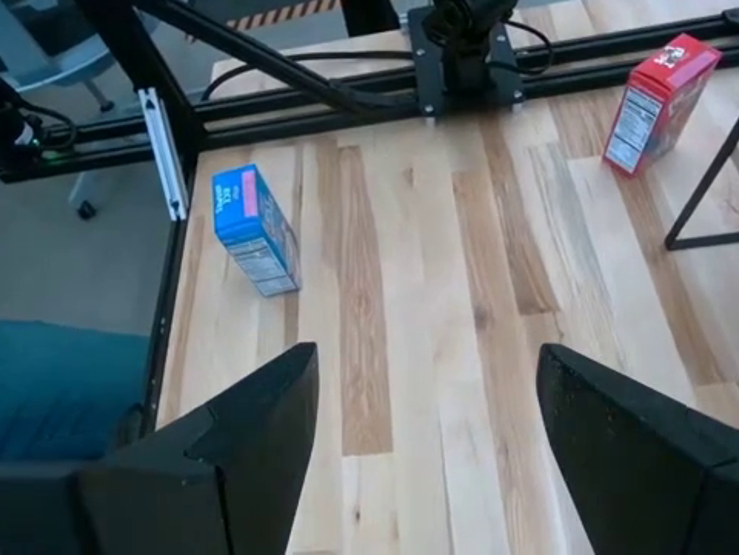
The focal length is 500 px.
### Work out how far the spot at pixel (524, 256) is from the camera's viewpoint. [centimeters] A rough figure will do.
51 cm from the camera.

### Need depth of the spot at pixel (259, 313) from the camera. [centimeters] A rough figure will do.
It's roughly 54 cm from the lens.

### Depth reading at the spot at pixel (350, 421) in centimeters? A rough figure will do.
46 cm.

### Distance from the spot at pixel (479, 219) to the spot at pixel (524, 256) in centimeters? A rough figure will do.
My estimate is 7 cm.

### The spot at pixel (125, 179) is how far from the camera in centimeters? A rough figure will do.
That's 191 cm.

